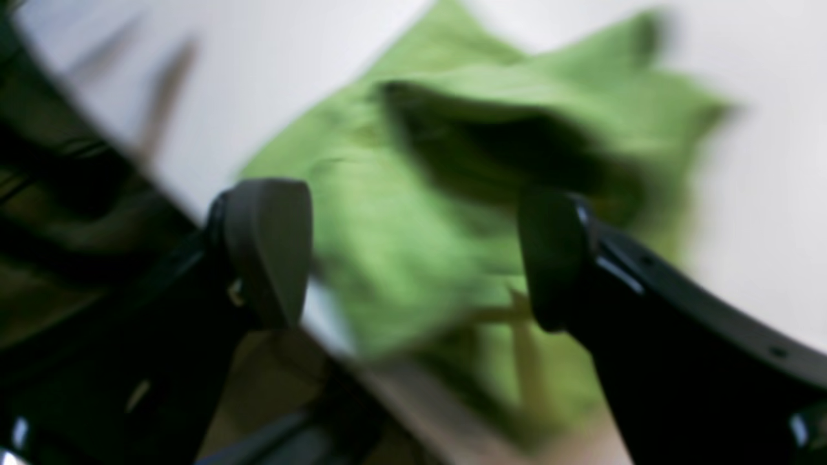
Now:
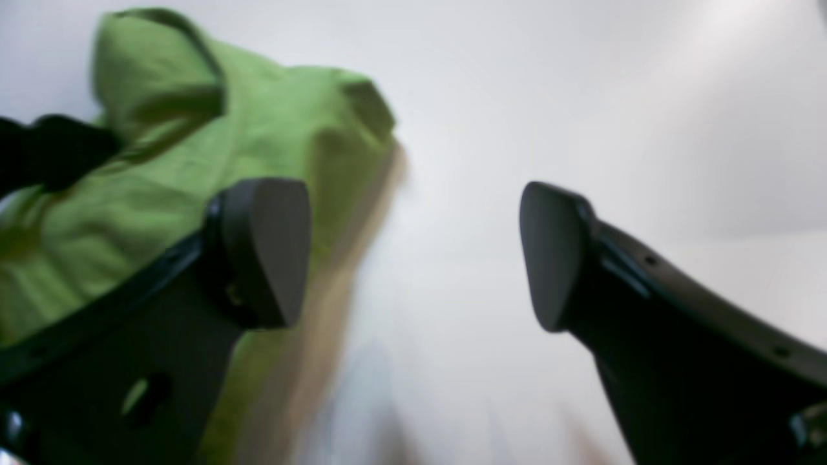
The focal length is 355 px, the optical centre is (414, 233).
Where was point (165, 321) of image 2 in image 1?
on the gripper
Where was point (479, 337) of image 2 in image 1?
hidden
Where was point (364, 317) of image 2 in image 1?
hidden
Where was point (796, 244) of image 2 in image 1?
out of view
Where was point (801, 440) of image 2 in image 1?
on the gripper
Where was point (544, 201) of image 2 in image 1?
on the gripper
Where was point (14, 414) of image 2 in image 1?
on the gripper
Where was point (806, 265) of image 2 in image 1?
out of view
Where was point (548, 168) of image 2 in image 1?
out of view
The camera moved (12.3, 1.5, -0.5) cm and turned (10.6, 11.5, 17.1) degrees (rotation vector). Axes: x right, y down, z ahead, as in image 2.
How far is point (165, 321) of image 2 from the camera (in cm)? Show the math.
Match in image 1: it moves with the camera, so can't triangulate
Estimated depth ≈ 6.0 cm
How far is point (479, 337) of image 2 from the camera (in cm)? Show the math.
Match in image 1: hidden, so can't triangulate
Estimated depth ≈ 17.9 cm
